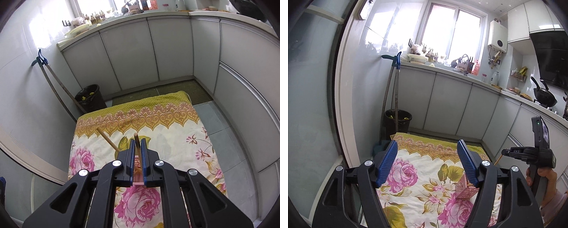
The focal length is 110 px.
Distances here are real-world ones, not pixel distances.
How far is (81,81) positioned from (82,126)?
658 millimetres

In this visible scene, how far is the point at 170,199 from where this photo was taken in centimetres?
4.2

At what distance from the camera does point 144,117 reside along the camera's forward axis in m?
0.479

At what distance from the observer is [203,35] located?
561 millimetres

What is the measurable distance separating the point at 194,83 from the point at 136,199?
1198mm

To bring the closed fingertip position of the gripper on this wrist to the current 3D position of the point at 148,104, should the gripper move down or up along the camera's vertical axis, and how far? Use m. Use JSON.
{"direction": "up", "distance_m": 0.092}

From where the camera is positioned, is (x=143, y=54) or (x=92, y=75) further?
(x=92, y=75)

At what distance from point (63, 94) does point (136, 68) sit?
696 millimetres

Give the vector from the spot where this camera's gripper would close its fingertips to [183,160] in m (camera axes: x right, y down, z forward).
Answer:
(0.150, 0.113, 0.187)

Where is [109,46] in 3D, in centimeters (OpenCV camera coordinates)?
(-24.6, -59.5, 75.9)

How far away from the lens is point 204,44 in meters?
0.618

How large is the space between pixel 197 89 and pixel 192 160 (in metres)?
0.907

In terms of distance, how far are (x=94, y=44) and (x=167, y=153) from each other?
3.141 feet

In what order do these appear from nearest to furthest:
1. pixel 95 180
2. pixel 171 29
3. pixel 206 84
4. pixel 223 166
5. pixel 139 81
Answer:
1. pixel 95 180
2. pixel 223 166
3. pixel 171 29
4. pixel 206 84
5. pixel 139 81

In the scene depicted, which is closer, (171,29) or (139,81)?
(171,29)

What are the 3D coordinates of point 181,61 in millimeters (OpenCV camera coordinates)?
(437, -542, 921)

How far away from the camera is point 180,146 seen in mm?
355

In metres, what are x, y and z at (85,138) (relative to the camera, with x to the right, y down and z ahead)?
(-0.251, 0.109, 0.469)

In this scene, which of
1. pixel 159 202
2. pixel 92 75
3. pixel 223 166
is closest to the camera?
pixel 159 202

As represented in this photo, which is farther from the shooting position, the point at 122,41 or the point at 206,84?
the point at 206,84

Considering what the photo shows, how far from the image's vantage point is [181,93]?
52.2 cm

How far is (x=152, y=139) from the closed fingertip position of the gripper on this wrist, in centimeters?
28.2

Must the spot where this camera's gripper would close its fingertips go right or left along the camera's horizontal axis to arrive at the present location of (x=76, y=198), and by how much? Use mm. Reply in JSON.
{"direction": "left", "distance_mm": 35}

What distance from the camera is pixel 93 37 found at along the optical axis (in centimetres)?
67.2

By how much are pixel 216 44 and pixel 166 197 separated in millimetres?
879

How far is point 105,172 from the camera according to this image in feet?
0.208

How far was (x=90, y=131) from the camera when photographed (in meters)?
0.493
